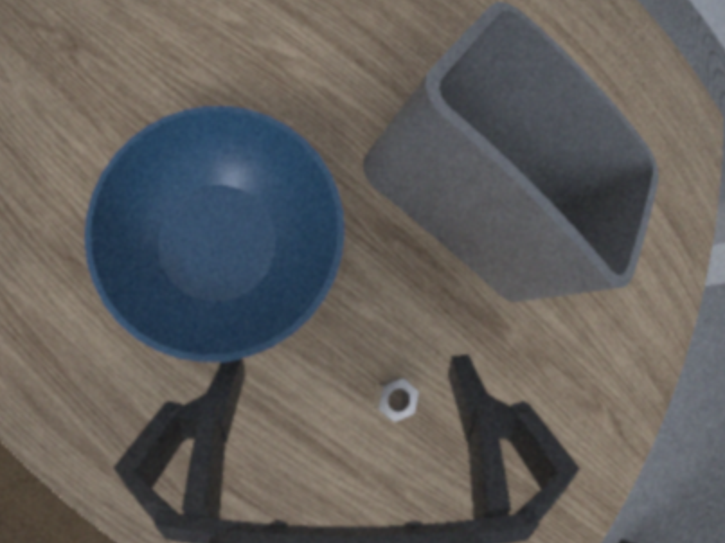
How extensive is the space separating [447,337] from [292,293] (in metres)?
0.09

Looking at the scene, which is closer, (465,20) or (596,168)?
(596,168)

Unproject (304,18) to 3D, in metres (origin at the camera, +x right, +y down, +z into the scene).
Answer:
(-0.035, -0.159, 0.221)

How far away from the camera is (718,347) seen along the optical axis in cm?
153.7

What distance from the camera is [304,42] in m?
0.22

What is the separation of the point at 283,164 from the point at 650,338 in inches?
11.95

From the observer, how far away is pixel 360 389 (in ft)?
0.65

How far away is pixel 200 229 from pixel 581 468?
0.28 metres

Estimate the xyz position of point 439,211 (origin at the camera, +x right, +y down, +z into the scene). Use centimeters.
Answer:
(3.8, -3.0, 19.6)

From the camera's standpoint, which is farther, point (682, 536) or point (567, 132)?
point (682, 536)

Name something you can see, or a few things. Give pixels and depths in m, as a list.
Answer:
- bin [542,142]: 0.229 m
- bowl [214,234]: 0.184 m
- nut [405,401]: 0.199 m

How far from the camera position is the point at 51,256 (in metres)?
0.16

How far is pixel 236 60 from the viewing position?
204 millimetres

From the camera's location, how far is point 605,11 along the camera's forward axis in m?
0.34

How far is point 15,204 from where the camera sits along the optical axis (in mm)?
157

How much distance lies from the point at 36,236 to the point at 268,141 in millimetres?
130

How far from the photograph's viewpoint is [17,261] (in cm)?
15.5
